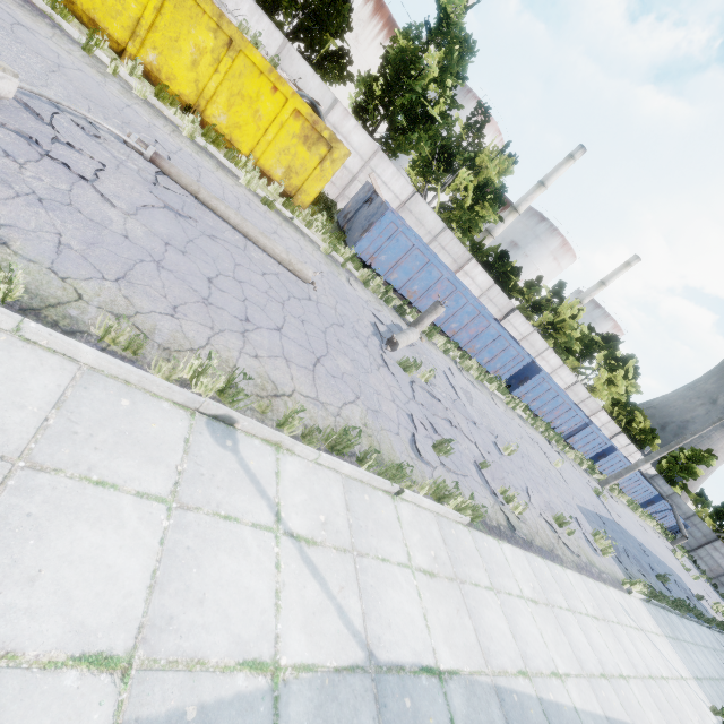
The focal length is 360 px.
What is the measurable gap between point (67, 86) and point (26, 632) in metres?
8.16

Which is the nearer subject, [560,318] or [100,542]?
[100,542]

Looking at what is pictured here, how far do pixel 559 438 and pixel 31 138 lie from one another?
24183mm

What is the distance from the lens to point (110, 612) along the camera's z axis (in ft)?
7.06

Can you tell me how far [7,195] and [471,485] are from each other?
8317mm

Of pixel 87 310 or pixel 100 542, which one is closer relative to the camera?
pixel 100 542

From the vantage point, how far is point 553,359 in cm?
3017

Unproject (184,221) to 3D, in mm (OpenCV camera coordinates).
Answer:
(-3003, -2389, 6141)

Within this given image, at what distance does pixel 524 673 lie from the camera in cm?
469

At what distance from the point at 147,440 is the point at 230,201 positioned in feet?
23.1

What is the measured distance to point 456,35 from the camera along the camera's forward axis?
685 inches

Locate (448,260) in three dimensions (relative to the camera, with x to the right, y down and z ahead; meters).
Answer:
(5.44, -6.37, 22.77)

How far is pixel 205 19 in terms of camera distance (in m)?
9.34

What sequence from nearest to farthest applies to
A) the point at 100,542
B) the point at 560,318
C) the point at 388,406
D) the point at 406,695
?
the point at 100,542, the point at 406,695, the point at 388,406, the point at 560,318

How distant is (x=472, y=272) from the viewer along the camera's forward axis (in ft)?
77.7

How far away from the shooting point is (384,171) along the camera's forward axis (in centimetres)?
1903

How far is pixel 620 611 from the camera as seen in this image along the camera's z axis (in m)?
9.40

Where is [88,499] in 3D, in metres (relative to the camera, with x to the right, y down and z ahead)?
(-1.85, 0.93, 2.45)

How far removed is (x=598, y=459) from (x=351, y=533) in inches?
1200

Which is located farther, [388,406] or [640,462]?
[640,462]

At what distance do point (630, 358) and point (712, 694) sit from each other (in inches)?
1286

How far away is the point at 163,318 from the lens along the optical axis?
164 inches

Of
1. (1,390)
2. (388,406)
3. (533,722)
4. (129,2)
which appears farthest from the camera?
(129,2)
